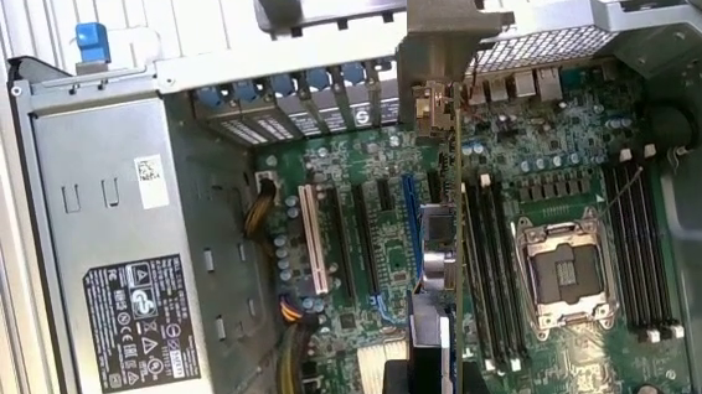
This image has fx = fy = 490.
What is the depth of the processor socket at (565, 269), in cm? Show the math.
Real span ≈ 8.2 cm
Opposite edges: (559, 224), (574, 323)
Apparent span = sqrt((574 - 559)^2 + (323 - 224)^2) = 100 px
Depth = focal length * real span / apparent span = 490 * 8.2 / 100 = 40.2 cm
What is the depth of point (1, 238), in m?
0.40
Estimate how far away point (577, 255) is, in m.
0.40
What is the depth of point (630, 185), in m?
0.40
